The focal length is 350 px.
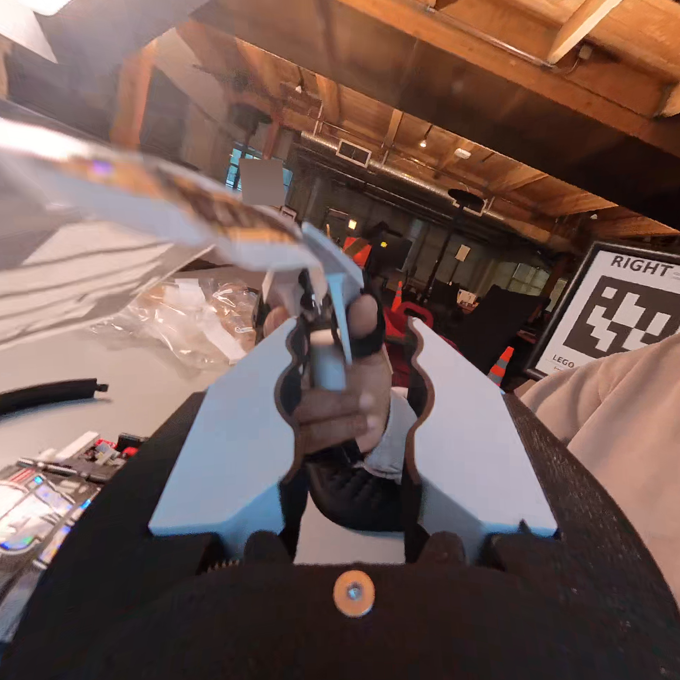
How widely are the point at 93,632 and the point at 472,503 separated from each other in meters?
0.06

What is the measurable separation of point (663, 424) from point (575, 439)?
6.4 cm

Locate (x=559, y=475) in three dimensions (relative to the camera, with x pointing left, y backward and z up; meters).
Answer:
(-0.045, -0.068, -0.028)

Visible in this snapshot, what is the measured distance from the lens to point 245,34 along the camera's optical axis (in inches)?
140.46

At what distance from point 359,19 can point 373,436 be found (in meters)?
4.42

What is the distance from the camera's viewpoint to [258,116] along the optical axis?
480.3 cm

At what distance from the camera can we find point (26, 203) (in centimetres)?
7.2

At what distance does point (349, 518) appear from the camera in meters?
0.34

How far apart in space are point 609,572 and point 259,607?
2.15 inches

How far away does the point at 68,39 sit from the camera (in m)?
0.53

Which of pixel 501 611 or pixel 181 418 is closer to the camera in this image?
pixel 501 611

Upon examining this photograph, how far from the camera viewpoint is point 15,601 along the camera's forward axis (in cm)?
15.3

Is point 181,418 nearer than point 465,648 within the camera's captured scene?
No

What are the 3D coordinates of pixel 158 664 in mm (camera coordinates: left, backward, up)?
(22, -43, -40)

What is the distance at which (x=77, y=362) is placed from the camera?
0.46 meters

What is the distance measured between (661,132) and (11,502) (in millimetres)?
5160

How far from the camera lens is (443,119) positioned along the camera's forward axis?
3.57 meters

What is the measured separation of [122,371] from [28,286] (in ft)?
1.41

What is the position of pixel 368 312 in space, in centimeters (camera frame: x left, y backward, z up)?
(-1.9, -21.6, 1.6)

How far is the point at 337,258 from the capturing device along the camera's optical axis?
18.0cm
